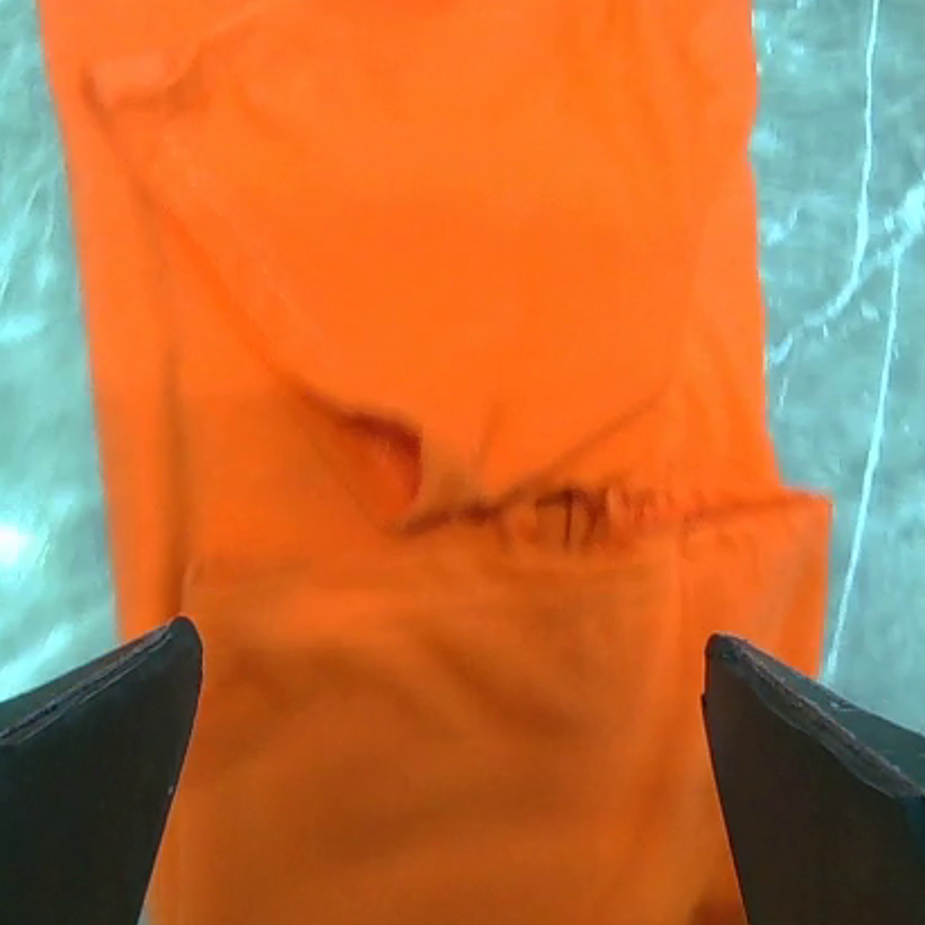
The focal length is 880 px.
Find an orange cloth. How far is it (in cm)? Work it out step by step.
Location: (419, 253)
Edges: (116, 567), (784, 487)
Span in the image = sqrt((784 - 116)^2 + (567 - 487)^2) = 673 px
Real span: about 19.9 cm
Distance from the camera = focal length * real span / span in the image = 880 * 19.9 / 673 = 26.0 cm
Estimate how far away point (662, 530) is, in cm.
25.3
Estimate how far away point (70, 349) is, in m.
0.222
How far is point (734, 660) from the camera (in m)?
0.131
